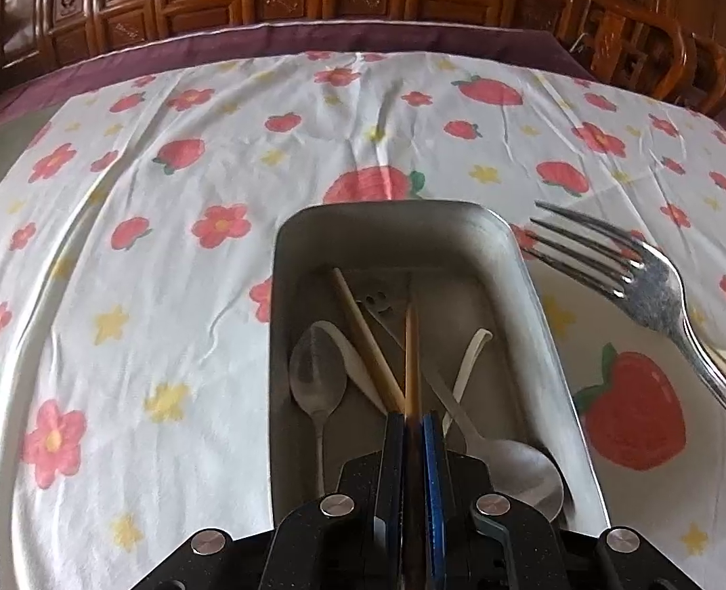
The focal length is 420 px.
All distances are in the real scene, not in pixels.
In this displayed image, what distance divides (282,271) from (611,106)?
19.88 inches

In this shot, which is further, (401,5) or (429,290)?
(401,5)

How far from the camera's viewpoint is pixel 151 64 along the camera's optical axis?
78.3 centimetres

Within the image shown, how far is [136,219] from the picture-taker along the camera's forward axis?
0.957ft

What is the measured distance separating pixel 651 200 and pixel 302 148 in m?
0.327

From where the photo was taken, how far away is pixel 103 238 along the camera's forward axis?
0.923ft

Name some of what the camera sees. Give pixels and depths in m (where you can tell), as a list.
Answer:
- metal spoon [317, 374]: 0.210 m
- brown chopstick [412, 357]
- pale chopstick [364, 344]: 0.215 m
- metal tray [519, 333]: 0.201 m
- fork [638, 283]: 0.258 m

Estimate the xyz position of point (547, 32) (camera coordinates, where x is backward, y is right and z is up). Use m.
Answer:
(-0.930, 0.494, 0.763)

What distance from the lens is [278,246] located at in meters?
0.196

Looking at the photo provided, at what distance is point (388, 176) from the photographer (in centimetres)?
31.6

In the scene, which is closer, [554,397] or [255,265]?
[554,397]

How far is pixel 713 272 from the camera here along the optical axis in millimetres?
270

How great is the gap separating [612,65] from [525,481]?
96.9 centimetres

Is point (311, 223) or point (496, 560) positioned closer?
point (496, 560)

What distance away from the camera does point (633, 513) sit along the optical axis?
0.163m

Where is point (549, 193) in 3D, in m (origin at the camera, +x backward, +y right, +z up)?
(-0.313, 0.152, 0.086)

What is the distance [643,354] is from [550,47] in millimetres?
968

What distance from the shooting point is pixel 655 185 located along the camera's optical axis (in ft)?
1.107
